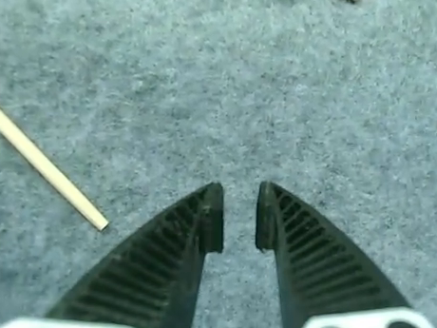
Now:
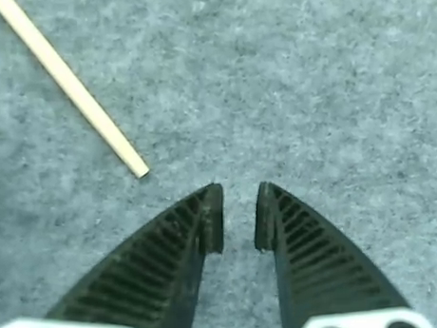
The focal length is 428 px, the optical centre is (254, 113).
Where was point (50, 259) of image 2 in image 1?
[30, 308]
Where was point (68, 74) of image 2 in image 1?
[35, 150]
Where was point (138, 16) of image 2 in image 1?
[90, 97]
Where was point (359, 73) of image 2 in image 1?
[276, 123]
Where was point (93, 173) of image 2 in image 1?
[62, 230]
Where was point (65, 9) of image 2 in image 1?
[29, 98]
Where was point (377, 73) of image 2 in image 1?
[290, 122]
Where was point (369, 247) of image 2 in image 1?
hidden
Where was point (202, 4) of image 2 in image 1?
[140, 82]
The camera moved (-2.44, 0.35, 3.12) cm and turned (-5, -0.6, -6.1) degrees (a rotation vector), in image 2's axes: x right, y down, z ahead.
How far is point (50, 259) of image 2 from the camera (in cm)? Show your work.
Same point in image 1: (30, 308)
Lens distortion: small
Corrected for the turn = (30, 308) rotated by (5, 0.6, 6.1) degrees = (26, 240)
Disparity in x = 26 - 50 = -24 px
Pixels from centre = 26 - 254 = -228 px
Depth = (focal length * move right - pixels from centre * move ahead) / disparity = (428 * (-2.44) - (-228) * 3.12) / (-24) = (-1044.32 - (-711.36)) / (-24) = -332.96 / (-24) = 13.9 cm
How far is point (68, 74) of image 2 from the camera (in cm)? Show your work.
Same point in image 1: (35, 150)
Lens distortion: small
Corrected for the turn = (35, 150) rotated by (5, 0.6, 6.1) degrees = (40, 89)
Disparity in x = 40 - 68 = -28 px
Pixels from centre = 40 - 254 = -214 px
Depth = (focal length * move right - pixels from centre * move ahead) / disparity = (428 * (-2.44) - (-214) * 3.12) / (-28) = (-1044.32 - (-667.68)) / (-28) = -376.64 / (-28) = 13.5 cm
